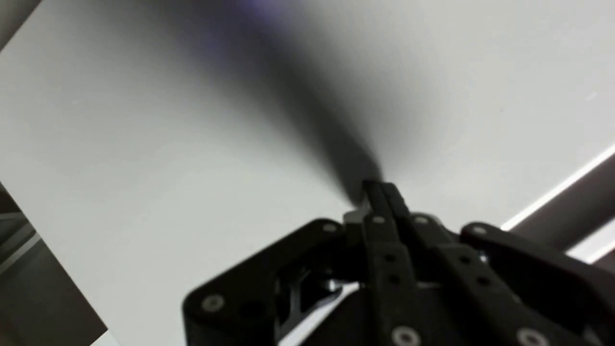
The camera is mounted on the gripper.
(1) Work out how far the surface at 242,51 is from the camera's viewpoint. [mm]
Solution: 183 millimetres
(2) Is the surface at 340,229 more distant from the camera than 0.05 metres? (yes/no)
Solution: Yes
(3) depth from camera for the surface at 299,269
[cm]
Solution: 10.7 centimetres
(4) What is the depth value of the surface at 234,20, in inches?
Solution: 7.1 inches
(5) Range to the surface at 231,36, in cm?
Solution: 18.2 centimetres
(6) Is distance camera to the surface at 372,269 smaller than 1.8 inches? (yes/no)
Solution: No
